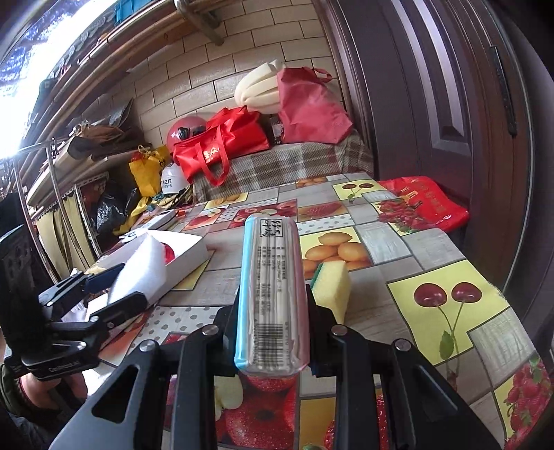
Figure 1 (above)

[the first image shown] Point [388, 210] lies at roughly thirty-seven centimetres from the camera.
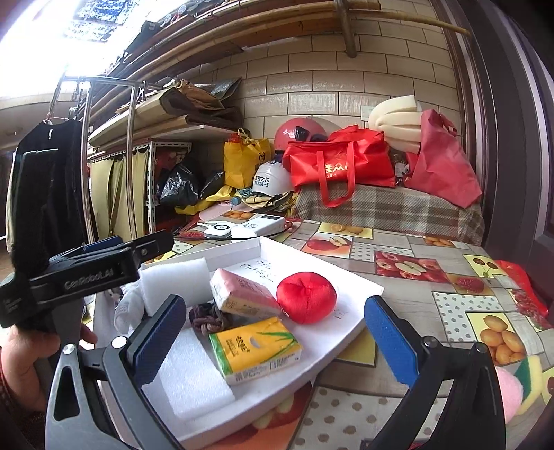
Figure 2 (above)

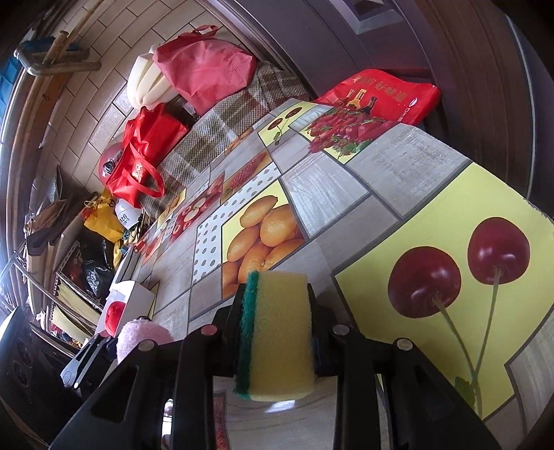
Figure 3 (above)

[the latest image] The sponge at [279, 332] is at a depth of eight centimetres.
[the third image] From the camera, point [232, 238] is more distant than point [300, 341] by sixteen centimetres.
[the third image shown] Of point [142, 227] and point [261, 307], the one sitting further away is point [142, 227].
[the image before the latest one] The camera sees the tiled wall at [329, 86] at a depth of eighty-nine centimetres.
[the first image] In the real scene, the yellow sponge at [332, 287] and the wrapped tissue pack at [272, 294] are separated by twelve centimetres, point to point.
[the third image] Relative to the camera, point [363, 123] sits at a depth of nineteen centimetres.
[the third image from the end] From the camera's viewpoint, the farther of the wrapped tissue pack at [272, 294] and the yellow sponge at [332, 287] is the yellow sponge.
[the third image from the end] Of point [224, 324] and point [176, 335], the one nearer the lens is point [224, 324].
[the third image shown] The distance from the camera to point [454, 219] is nine centimetres.
